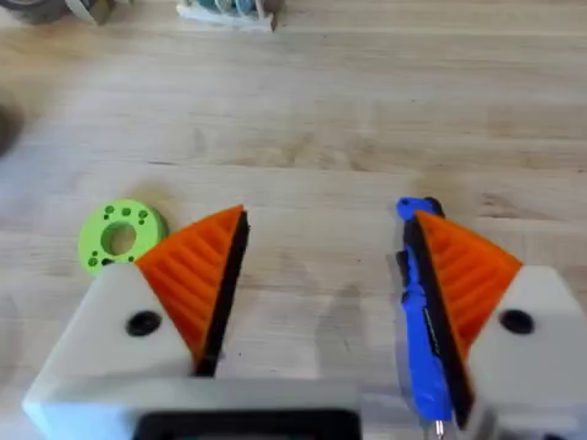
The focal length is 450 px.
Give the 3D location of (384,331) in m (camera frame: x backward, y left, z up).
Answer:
(-0.433, -0.089, -0.109)

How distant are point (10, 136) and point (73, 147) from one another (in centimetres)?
8.7

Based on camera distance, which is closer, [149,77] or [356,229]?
[356,229]

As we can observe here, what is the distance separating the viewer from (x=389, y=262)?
452 millimetres

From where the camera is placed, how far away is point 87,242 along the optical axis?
1.582 feet

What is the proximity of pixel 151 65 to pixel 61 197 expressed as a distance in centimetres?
19.3

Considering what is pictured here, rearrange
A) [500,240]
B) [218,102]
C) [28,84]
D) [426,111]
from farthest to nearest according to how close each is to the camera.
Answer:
[28,84] > [218,102] > [426,111] > [500,240]

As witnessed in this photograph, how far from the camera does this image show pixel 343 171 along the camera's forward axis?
490 mm

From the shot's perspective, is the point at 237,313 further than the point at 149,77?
No

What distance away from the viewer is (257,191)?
1.626 ft

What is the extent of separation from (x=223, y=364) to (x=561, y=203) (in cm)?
38.0

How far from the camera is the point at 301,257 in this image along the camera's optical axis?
466 millimetres

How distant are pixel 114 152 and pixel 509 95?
459 mm

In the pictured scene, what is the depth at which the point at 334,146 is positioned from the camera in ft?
1.64

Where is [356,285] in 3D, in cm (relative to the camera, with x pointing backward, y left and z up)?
(-45.0, -6.4, -6.6)

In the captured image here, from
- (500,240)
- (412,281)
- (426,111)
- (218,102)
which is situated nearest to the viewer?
(412,281)

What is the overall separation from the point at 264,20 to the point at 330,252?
300mm

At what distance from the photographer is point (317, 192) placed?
1.594 feet

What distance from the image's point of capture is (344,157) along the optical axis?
0.49 metres

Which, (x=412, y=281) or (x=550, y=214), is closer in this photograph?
(x=412, y=281)

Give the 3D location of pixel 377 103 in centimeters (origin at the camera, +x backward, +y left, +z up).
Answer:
(-51.0, -9.7, 13.5)

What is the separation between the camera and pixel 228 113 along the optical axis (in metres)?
0.53

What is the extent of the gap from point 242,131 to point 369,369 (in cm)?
29.5
